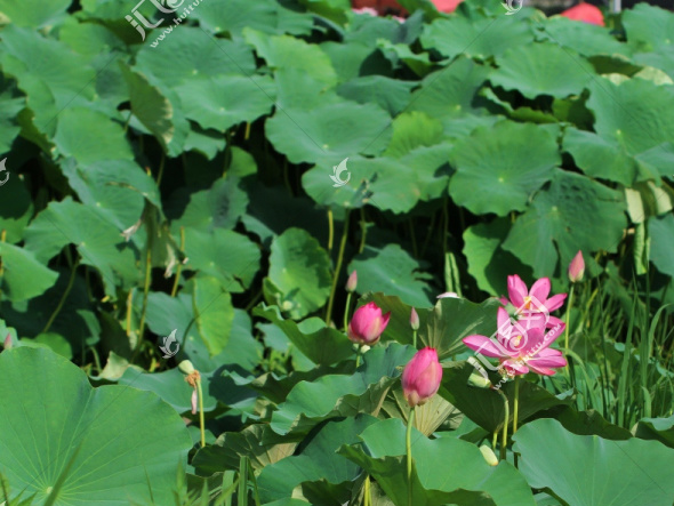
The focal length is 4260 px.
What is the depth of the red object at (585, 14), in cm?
2061.3
